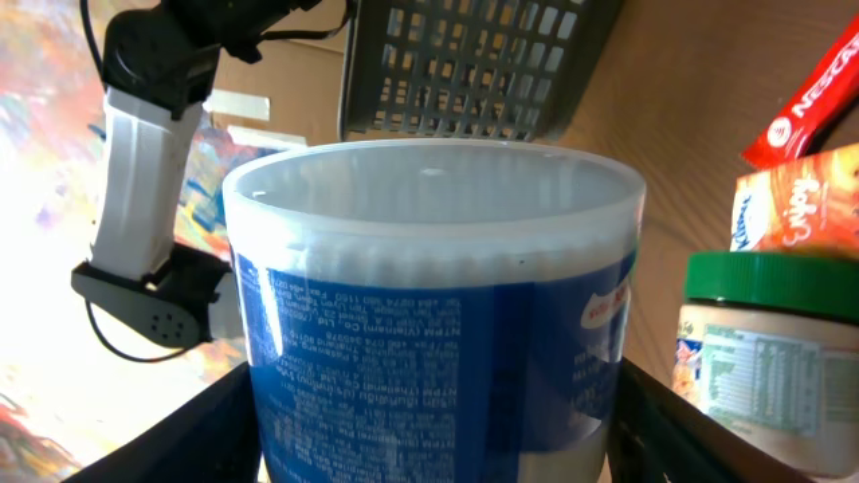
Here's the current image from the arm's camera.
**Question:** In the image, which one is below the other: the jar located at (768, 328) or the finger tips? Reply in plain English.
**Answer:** In the image, the finger tips are below the jar located at (768, 328).

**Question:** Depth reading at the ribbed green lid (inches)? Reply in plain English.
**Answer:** The ribbed green lid sits 6.8 inches from the camera.

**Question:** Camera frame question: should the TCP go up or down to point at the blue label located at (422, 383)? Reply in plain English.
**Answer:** Judging by the wrist camera, the tool tip reaches alignment with the blue label located at (422, 383) by moving up.

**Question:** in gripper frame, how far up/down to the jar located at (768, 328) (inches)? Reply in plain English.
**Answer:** For the arm to point straight at the jar located at (768, 328), its up/down shift in gripper coordinates is 1.3 inches down.

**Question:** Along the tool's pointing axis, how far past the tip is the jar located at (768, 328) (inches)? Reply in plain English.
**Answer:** In the pointing direction, the distance still to close between the jaws and the jar located at (768, 328) is 2.8 inches.

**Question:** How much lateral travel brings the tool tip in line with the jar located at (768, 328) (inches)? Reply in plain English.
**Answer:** The sideways correction needed to align the end effector with the jar located at (768, 328) is 5.4 inches right.

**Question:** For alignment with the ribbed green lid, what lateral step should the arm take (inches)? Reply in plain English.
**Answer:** The left-right offset of the ribbed green lid with respect to the end effector is 5.9 inches right.

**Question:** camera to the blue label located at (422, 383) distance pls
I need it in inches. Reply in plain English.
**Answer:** Along the camera's viewing axis, the blue label located at (422, 383) is 2.5 inches out.

